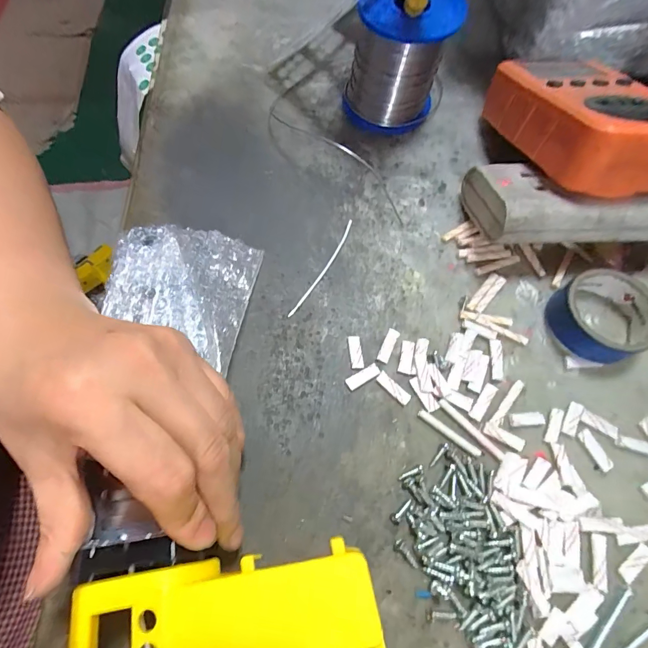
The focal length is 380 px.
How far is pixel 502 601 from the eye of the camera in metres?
0.174

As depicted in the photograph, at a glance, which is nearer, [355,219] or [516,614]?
[516,614]

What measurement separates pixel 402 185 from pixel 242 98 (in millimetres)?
142

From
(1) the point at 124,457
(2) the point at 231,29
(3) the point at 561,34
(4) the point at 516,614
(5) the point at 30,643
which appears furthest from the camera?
(2) the point at 231,29

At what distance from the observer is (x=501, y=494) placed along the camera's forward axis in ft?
0.642

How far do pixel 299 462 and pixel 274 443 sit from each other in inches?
0.67

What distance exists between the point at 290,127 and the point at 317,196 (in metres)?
0.064

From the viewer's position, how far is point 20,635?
0.225 meters

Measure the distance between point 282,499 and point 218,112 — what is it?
277 millimetres

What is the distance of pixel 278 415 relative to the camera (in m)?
0.202

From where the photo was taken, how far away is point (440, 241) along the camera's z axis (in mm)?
262

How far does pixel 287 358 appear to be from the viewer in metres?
0.217

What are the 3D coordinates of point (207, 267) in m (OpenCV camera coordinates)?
(-0.069, -0.032, 0.219)

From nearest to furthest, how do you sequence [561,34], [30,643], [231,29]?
[30,643]
[561,34]
[231,29]

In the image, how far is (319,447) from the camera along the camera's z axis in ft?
0.650

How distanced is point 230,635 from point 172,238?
0.199 meters

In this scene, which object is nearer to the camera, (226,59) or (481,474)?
(481,474)

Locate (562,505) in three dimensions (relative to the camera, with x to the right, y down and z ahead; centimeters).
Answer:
(11.9, 9.2, 19.6)

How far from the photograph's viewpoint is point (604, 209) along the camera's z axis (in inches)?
9.13

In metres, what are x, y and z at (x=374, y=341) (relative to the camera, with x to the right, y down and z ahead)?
(0.028, 0.011, 0.227)

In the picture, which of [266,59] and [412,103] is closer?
[412,103]

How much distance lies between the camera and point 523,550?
185 millimetres

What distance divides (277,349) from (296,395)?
30 mm
